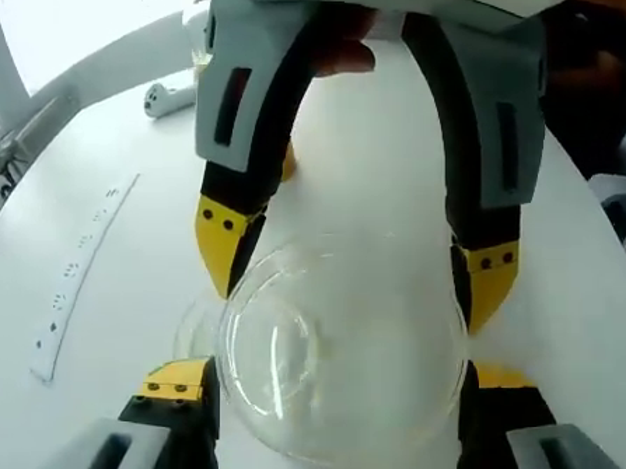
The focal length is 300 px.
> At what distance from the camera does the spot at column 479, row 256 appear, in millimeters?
97 mm
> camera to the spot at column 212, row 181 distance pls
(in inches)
4.2 in
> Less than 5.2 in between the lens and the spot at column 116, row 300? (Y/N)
N
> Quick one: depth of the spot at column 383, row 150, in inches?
11.8 in
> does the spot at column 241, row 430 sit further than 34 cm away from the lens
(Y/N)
N
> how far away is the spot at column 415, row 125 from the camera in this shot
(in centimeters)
32.4 cm
